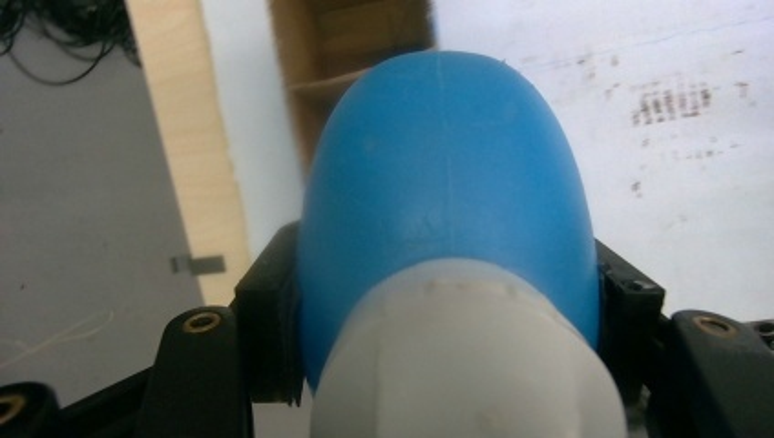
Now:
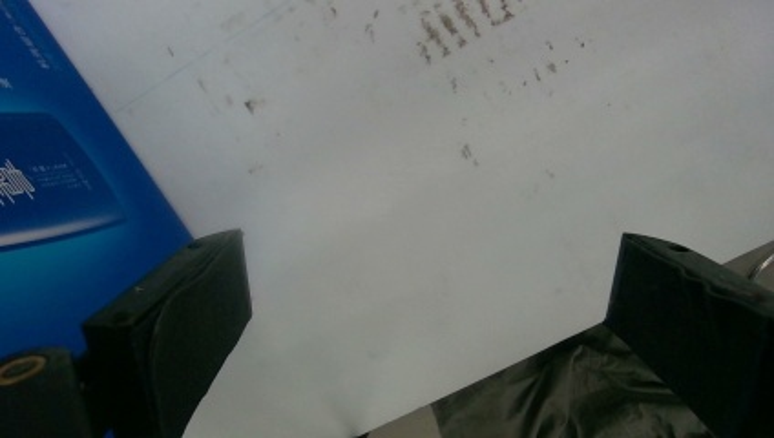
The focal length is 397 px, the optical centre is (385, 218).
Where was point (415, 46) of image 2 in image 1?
[630, 112]
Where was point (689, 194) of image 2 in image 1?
[770, 264]
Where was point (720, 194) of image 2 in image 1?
out of view
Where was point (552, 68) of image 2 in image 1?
[710, 153]
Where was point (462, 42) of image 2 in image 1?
[661, 120]
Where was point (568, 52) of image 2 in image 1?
[724, 147]
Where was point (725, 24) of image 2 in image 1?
out of view
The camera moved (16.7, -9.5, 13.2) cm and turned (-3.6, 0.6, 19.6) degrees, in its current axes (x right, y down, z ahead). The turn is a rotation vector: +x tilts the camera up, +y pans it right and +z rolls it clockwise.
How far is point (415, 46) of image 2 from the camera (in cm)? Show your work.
In image 1: (630, 112)
Lens distortion: small
Without the rotation = (630, 112) rotated by (3.6, -0.6, -19.6) degrees = (576, 8)
Parallax in x = 576 - 415 = 161 px
Pixels from centre = 576 - 385 = 191 px
Depth = (focal length × move right - pixels from centre × move ahead) / parallax = (397 × 16.7 - 191 × 13.2) / 161 = (6629.9 - 2521.2) / 161 = 4108.7 / 161 = 25.5 cm
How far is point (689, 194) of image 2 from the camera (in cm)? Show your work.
In image 1: (770, 264)
Lens distortion: small
Without the rotation = (770, 264) rotated by (3.6, -0.6, -19.6) degrees = (753, 109)
Parallax in y = 109 - 194 = -85 px
Pixels from centre = 109 - 218 = -109 px
Depth = (focal length × move down - pixels from centre × move ahead) / parallax = (397 × (-9.5) - (-109) × 13.2) / (-85) = (-3771.5 - (-1438.8)) / (-85) = -2332.7 / (-85) = 27.4 cm
